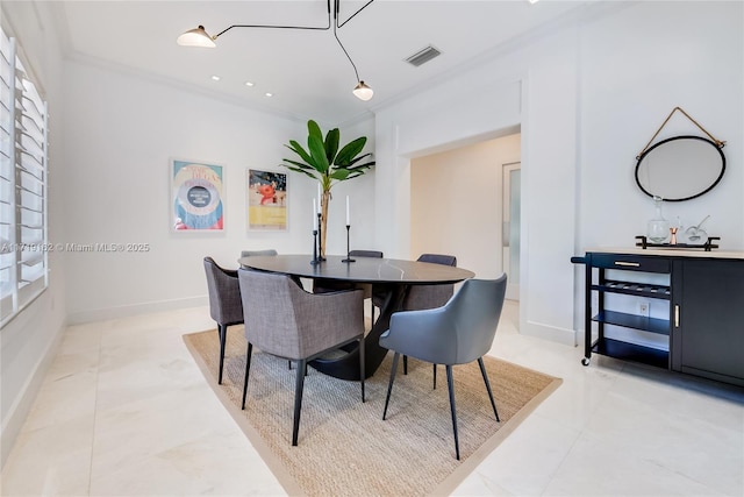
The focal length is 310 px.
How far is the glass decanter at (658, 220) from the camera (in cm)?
230.9
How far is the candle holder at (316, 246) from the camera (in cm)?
236.1
